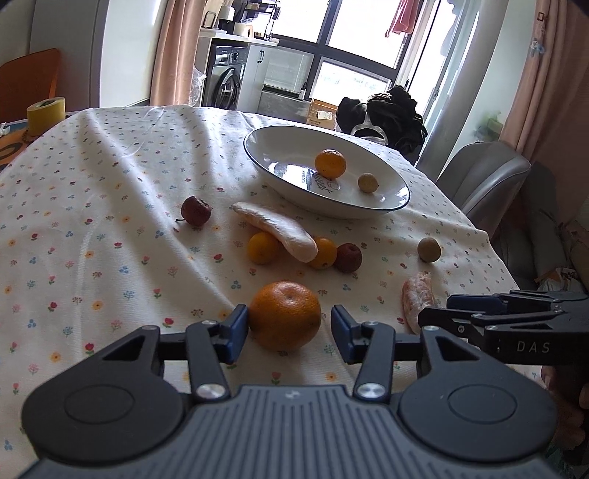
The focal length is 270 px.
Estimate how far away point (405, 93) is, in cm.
111.8
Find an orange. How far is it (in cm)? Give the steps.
Position in the image: (285, 310)
Opposite edges: (284, 280), (284, 350)
Size in pixels = 350 − 280 = 70 px
Real size ≈ 3.8 cm
Depth = focal length × real size ÷ size in pixels = 270 × 3.8 ÷ 70 = 14.7 cm
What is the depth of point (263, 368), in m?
0.149
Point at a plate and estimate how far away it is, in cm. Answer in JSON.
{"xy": [283, 152], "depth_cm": 35.2}
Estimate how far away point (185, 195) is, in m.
0.256
